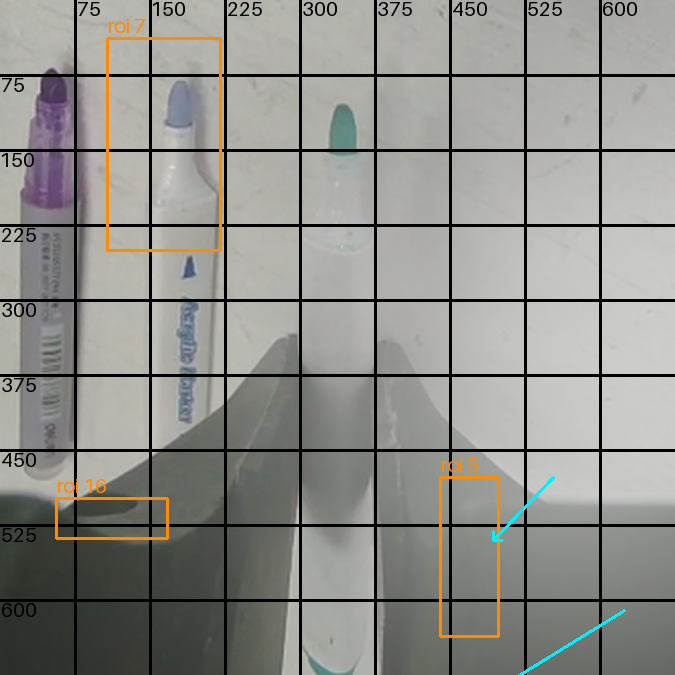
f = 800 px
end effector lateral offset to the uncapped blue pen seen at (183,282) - left by 29 millimetres
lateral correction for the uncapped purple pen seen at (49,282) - left by 59 millimetres
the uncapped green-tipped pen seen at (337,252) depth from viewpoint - 125 millimetres
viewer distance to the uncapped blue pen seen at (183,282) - 147 millimetres
